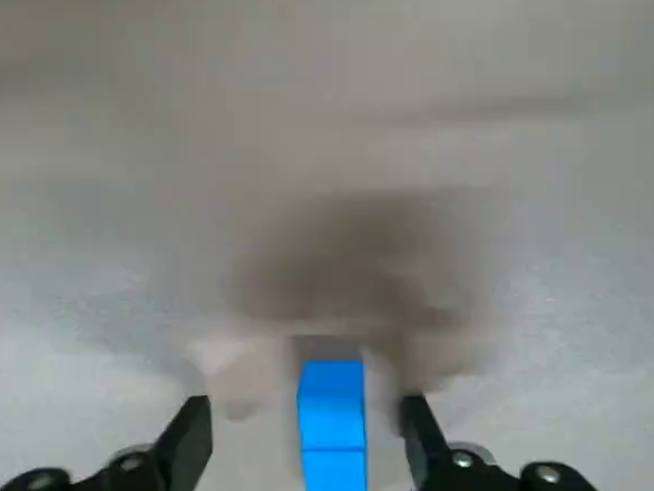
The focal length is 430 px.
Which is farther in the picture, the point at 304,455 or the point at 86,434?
the point at 86,434

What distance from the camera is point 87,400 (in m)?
0.158

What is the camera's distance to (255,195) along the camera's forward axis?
132 millimetres

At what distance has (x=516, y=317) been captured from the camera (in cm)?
13.4

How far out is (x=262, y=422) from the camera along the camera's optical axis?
0.501 feet

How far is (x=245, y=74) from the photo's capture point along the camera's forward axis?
123 mm

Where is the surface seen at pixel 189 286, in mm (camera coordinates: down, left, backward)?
(14, 45, -142)

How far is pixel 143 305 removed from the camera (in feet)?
0.478

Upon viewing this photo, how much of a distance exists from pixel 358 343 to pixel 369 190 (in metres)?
0.050

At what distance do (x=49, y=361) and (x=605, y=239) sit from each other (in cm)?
19.0

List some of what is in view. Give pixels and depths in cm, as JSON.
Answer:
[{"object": "blue cube", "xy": [333, 415], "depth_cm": 11.9}]

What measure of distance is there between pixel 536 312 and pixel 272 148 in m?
0.095

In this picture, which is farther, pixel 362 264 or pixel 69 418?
pixel 69 418

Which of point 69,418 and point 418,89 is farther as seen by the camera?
point 69,418

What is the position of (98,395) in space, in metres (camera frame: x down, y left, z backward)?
(0.055, 0.084, -0.157)

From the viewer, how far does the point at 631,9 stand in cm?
11.0

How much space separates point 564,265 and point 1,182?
0.585 ft

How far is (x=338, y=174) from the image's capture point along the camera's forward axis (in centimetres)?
12.8
